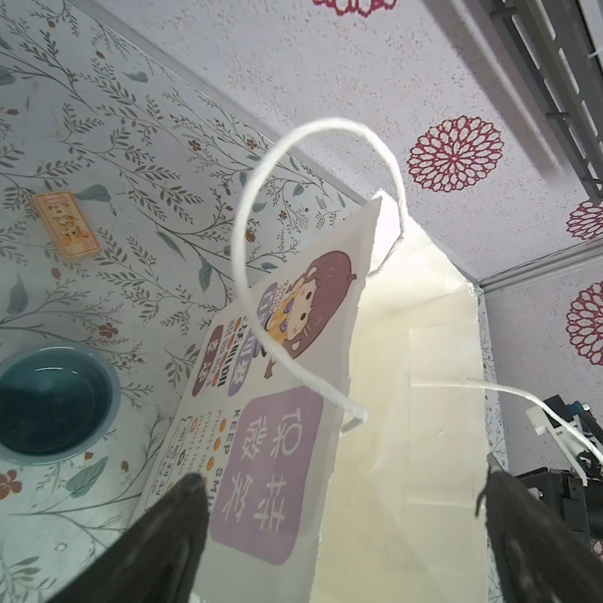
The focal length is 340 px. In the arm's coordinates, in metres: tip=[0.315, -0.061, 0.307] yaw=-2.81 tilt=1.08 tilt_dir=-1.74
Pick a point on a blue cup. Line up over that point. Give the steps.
Blue cup: pixel (48, 405)
Spot straight below the gripper: (118, 470)
Error right in the image ≈ -0.062 m
Error up in the image ≈ 0.046 m
Image right, in the arm's axes = (cos(yaw), sin(yaw)) = (cos(-2.81), sin(-2.81)) = (-0.946, -0.326)
Image up, in the arm's axes = (-sin(yaw), cos(yaw)) = (0.326, -0.946)
Move = error right · image right + error up · image up = -0.062 · (-0.946, -0.326) + 0.046 · (0.326, -0.946) = (0.074, -0.023) m
Goal = tip + move = (0.315, -0.061) + (0.074, -0.023) = (0.389, -0.084) m
Length of the move = √(0.074² + (-0.023)²) = 0.077 m
Lined up already (within 0.02 m)? 0.077 ≥ 0.02, so no
